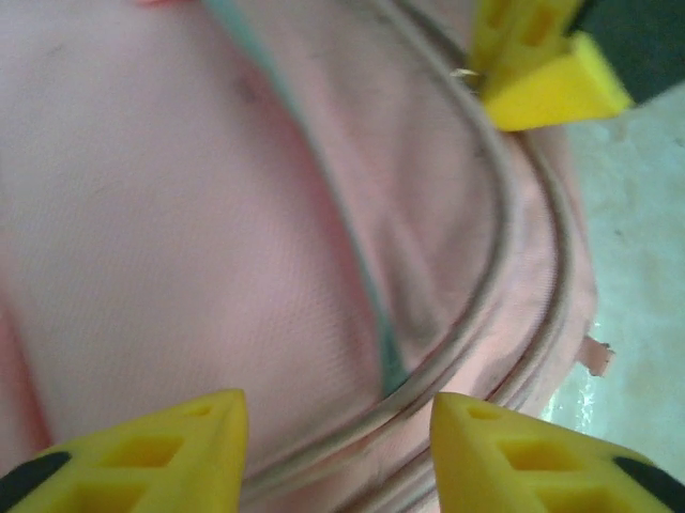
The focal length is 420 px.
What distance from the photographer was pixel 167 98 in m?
0.153

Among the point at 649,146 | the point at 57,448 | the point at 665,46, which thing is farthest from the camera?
the point at 649,146

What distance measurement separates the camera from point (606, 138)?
0.268m

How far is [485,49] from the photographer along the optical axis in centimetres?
13.0

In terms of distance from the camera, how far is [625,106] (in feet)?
0.374

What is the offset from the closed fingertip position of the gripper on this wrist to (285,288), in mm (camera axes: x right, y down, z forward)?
(-16, -26, 33)

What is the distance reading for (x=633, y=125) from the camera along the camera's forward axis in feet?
0.890

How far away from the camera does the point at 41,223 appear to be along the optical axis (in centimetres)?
13.6

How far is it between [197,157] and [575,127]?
24.6 cm

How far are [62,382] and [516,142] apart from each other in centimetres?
16.2

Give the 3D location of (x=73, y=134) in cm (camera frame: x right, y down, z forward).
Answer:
(-9.4, -4.5, 14.9)

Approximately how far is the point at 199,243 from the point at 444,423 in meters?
0.089

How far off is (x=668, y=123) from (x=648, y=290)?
120mm

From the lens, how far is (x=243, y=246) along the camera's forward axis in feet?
0.431

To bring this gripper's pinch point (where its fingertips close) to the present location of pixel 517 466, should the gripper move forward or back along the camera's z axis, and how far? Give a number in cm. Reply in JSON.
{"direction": "back", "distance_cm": 2.1}

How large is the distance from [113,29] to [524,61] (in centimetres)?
15.4

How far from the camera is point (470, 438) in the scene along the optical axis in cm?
7.1

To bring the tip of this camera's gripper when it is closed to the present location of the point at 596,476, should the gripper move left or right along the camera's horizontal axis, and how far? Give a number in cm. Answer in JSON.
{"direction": "right", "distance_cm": 3.7}

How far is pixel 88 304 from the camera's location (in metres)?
0.127

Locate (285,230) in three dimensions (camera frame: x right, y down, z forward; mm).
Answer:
(-16, -9, 133)

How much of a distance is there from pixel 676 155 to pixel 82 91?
32.7cm

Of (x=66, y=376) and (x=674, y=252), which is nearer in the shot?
(x=66, y=376)

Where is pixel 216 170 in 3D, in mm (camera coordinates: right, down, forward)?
(-40, -30, 142)

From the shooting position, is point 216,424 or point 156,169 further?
point 156,169

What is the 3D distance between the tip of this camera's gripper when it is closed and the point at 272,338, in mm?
36

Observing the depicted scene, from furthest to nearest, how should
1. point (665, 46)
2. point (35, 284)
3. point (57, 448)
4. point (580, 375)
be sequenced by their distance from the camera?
point (580, 375) > point (35, 284) > point (665, 46) > point (57, 448)

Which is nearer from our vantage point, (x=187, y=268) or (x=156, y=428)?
(x=156, y=428)
